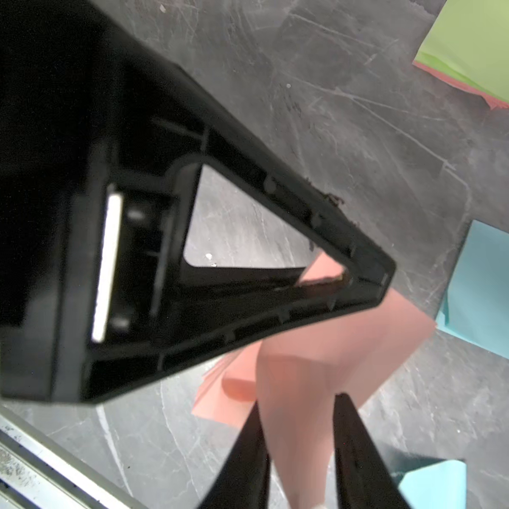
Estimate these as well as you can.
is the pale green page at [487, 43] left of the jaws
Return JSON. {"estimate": false}
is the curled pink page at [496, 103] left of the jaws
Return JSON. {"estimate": false}
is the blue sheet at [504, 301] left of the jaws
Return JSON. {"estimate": false}
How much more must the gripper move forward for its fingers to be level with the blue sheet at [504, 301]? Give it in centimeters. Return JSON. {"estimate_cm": 9.8}
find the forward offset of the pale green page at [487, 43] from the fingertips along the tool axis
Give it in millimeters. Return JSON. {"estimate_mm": 168}
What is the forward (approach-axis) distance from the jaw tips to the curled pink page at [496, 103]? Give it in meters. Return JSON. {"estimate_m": 0.153}
